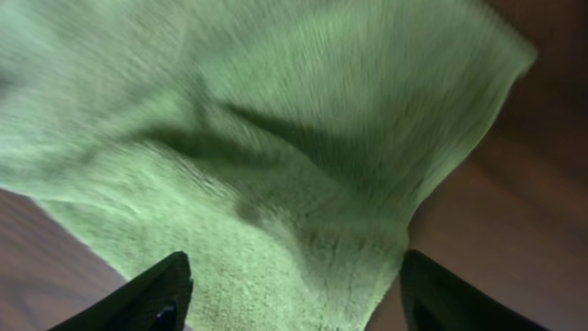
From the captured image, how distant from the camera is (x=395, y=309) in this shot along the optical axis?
0.166 m

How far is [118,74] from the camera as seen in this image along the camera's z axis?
16.0 cm

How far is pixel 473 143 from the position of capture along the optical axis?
0.138 metres

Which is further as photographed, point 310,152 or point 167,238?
point 167,238

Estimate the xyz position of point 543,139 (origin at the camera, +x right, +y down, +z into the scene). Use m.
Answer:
(0.113, -0.011, 0.133)

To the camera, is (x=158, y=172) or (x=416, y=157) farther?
(x=158, y=172)

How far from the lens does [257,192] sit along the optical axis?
159 millimetres

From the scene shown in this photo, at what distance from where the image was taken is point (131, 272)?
0.186 m

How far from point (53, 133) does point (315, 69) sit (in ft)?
0.514

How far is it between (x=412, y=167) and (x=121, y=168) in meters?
0.159

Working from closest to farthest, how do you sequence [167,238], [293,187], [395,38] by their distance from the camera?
[395,38] → [293,187] → [167,238]

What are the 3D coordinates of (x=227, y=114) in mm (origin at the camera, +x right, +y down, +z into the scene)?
(-33, -26, 155)

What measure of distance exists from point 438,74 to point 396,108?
2.3cm

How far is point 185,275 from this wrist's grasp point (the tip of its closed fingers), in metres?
0.033

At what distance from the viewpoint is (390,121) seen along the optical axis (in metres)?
0.143

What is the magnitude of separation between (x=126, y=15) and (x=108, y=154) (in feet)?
0.250

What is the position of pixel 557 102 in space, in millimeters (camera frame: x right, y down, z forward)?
(116, -27, 128)

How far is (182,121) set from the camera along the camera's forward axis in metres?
0.160

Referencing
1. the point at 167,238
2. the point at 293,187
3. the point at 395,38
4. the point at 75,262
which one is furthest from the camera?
the point at 75,262

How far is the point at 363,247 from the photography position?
154mm

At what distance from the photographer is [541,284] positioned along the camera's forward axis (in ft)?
0.483

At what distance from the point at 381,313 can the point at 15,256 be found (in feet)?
0.842

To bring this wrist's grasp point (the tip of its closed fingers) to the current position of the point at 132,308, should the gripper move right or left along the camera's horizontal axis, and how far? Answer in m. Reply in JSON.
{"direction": "left", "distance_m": 0.033}

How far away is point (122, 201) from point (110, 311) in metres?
0.132

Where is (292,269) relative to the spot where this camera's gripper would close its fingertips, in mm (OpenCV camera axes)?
(1, 24, 71)

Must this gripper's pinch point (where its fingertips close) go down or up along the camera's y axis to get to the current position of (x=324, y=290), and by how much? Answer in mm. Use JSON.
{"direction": "down", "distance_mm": 35}

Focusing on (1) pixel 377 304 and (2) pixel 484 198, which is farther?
(1) pixel 377 304
